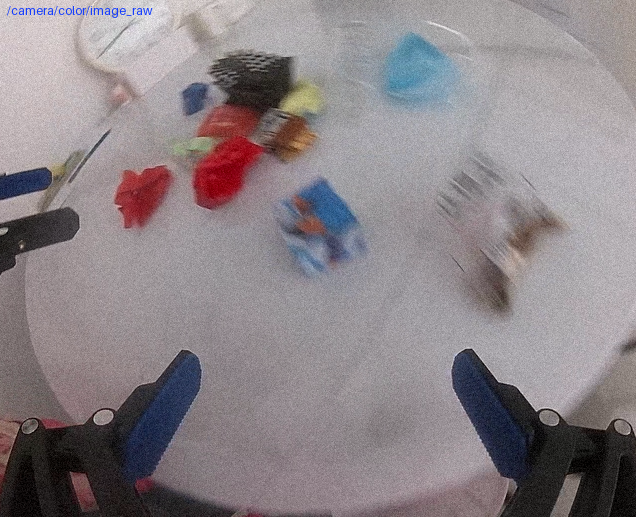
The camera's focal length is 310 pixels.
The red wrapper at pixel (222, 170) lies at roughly 270 millimeters from the camera.
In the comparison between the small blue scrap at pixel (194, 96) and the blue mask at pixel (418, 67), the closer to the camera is the blue mask.
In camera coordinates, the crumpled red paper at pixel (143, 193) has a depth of 316 millimeters.
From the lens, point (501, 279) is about 173 millimeters away.
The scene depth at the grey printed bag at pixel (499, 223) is 170 millimeters.
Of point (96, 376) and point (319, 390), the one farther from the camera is point (96, 376).
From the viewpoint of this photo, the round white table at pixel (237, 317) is 232 millimeters away.
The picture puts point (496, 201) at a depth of 171 millimeters.
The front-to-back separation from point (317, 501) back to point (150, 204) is 162 millimeters.
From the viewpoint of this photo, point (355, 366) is 194 millimeters away.
